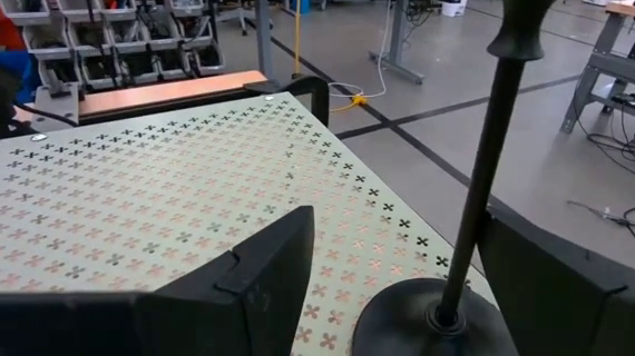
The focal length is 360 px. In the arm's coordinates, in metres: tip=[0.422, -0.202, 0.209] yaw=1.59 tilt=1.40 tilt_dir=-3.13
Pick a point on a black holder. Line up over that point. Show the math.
Black holder: at (474, 196)
Spot straight below the gripper: (377, 333)
Offset right in the image ≈ 0.021 m
Offset up in the image ≈ -0.005 m (as if seen from straight overhead; perspective puts the point's pixel above the landing spot)
Image right, in the arm's axes = (cos(yaw), sin(yaw)) = (cos(1.59), sin(1.59)) = (-0.019, 1.000)
Image up, in the arm's axes = (-sin(yaw), cos(yaw)) = (-1.000, -0.019)
Move = offset right × image right + offset up × image up = 0.021 × (-0.019, 1.000) + (-0.005) × (-1.000, -0.019) = (0.005, 0.021) m
Goal = tip + move = (0.422, -0.202) + (0.005, 0.021) = (0.427, -0.181) m
Distance to move = √(0.005² + 0.021²) = 0.022 m
Lined up to begin with (within 0.02 m)? 0.022 ≥ 0.02, so no
